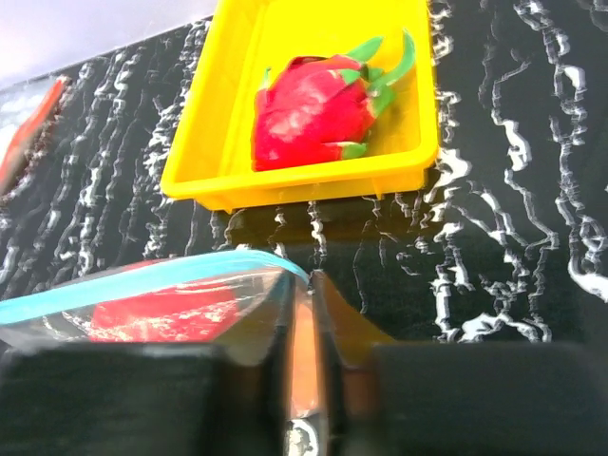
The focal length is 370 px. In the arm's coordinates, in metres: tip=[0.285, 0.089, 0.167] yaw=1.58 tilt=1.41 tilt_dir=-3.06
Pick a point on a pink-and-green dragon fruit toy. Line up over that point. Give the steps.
Pink-and-green dragon fruit toy: pixel (315, 116)
Spot straight below the gripper: (382, 355)
Gap right in the picture ≈ -0.017 m
Gap up in the picture ≈ 0.161 m
Picture right, in the arm's axes = (cos(yaw), sin(yaw)) = (cos(1.58), sin(1.58)) = (-0.009, 1.000)
Picture up, in the arm's axes = (-sin(yaw), cos(yaw)) = (-1.000, -0.009)
Move = gap right · picture right + gap up · picture up = -0.017 · (-0.009, 1.000) + 0.161 · (-1.000, -0.009) = (-0.161, -0.018) m
Target = tip + move = (0.285, 0.089) + (-0.161, -0.018) = (0.124, 0.071) m
Distance to move = √((-0.161)² + (-0.018)²) = 0.162 m
Lined up before moving (within 0.02 m)? 0.162 ≥ 0.02, so no
